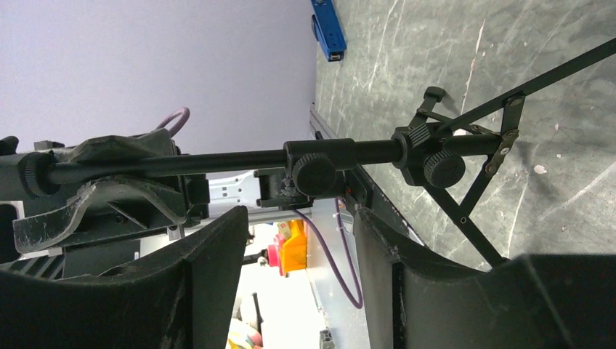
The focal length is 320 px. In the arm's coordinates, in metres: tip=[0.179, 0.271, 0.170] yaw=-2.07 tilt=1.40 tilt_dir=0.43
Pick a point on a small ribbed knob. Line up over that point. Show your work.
Small ribbed knob: at (443, 166)
Going straight down, the gripper lands at: (572, 191)
Offset right in the picture ≈ -0.010 m
Offset up in the picture ≈ 0.017 m
Picture right, in the arm's axes = (cos(yaw), sin(yaw)) = (cos(-2.07), sin(-2.07)) = (-0.479, -0.878)
Picture up, in the arm's axes = (-sin(yaw), cos(yaw)) = (0.878, -0.479)
Move = offset right × picture right + offset up × picture up = -0.010 × (-0.479, -0.878) + 0.017 × (0.878, -0.479) = (0.020, 0.001) m
Goal = tip + move = (0.179, 0.271) + (0.020, 0.001) = (0.199, 0.272) m
Length of the move = √(0.020² + 0.001²) = 0.02002 m
Lined up before moving (within 0.02 m)? 0.02002 ≥ 0.02, so no
